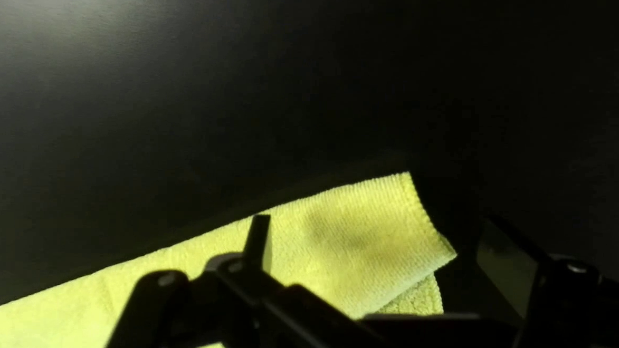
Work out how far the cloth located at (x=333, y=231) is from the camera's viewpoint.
18.9 centimeters
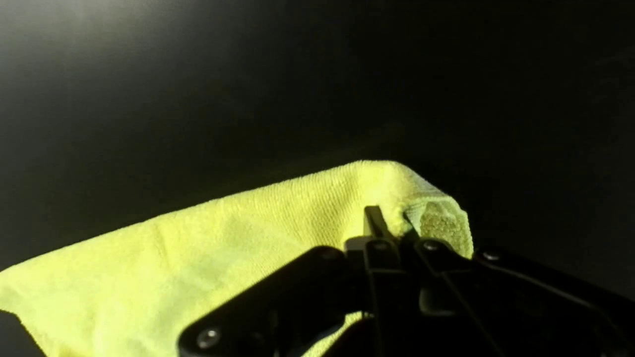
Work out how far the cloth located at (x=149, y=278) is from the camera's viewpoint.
24.0 centimeters
